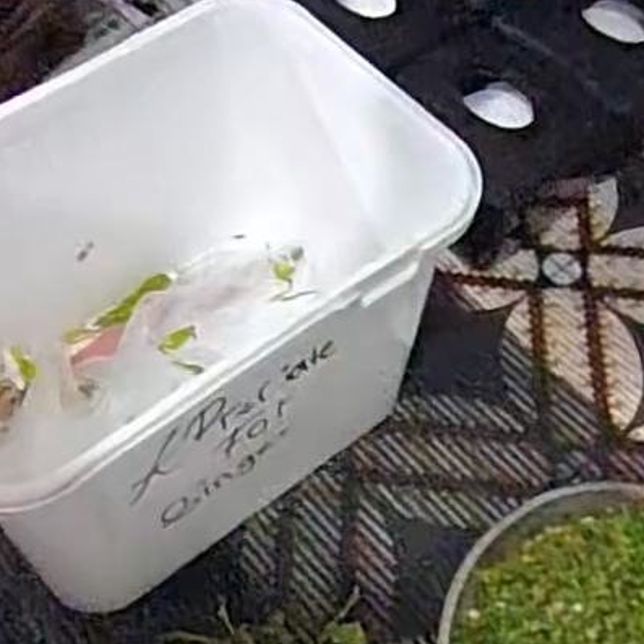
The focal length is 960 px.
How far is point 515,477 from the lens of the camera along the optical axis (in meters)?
0.586

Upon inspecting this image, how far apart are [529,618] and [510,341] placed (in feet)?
0.603

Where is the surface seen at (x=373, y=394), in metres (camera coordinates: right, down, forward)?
(0.030, 0.042, 0.567)

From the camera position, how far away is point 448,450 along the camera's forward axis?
595mm

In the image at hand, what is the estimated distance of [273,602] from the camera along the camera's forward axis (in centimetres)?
52.9

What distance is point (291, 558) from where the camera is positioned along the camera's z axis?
0.549m

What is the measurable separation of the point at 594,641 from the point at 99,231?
0.350 metres

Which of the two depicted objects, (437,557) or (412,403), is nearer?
(437,557)

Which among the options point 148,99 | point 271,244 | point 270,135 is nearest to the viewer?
point 148,99

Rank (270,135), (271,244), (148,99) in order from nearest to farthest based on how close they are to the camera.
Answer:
1. (148,99)
2. (270,135)
3. (271,244)

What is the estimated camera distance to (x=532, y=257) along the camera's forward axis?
0.665 metres

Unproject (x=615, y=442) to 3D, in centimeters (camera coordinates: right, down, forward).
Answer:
(17.7, 7.2, 60.1)

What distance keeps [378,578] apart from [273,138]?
0.868 feet

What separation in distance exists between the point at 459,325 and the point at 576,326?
0.248 feet

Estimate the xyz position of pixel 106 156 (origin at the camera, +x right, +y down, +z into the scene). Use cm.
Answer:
(-12.2, -9.3, 52.8)

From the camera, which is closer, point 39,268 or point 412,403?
point 39,268

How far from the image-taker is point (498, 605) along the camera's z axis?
52.6 centimetres

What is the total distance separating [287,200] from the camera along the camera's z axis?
623 mm

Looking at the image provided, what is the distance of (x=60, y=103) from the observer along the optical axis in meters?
0.472

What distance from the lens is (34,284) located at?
550mm

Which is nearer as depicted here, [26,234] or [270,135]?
[26,234]

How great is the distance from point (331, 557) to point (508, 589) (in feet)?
0.320

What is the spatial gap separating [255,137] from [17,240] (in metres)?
0.158
